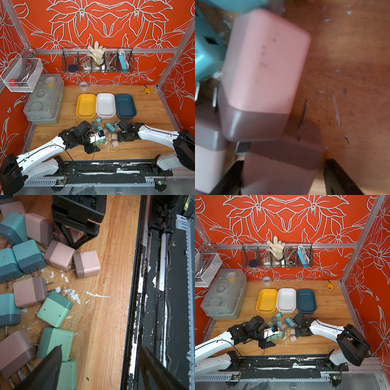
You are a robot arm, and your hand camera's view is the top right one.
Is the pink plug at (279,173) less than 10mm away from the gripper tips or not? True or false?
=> False.
